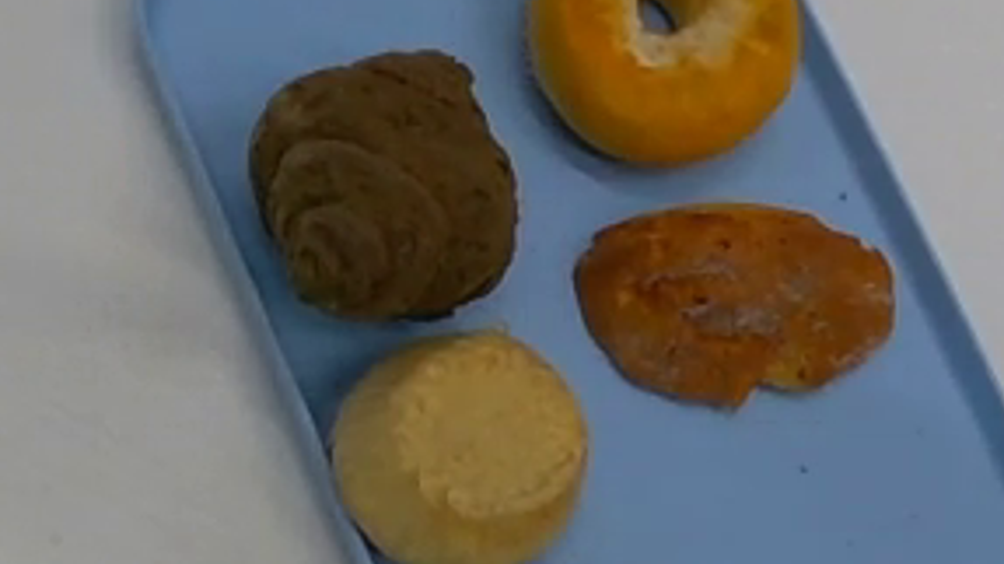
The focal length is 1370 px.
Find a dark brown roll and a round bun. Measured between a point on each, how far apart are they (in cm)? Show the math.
Dark brown roll: at (379, 166), depth ≈ 32.4 cm
Round bun: at (463, 446), depth ≈ 33.5 cm
Gap in the image plane ≈ 6.9 cm
Depth gap = 33.5 - 32.4 = 1.1 cm
Distance = sqrt(gap in the image plane^2 + depth gap^2) = sqrt(6.9^2 + 1.1^2) = 7.0 cm
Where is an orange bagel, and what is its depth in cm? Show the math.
Pixel: (659, 99)
Edges: (529, 21), (799, 21)
Apparent size = 799 - 529 = 270 px
Actual size ≈ 8.4 cm
Depth = focal length * actual size / apparent size = 1370 * 8.4 / 270 = 42.6 cm
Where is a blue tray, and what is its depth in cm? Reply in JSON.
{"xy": [827, 520], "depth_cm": 41.6}
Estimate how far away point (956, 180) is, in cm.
48.5
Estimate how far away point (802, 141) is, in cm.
45.8
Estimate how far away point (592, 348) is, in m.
0.40
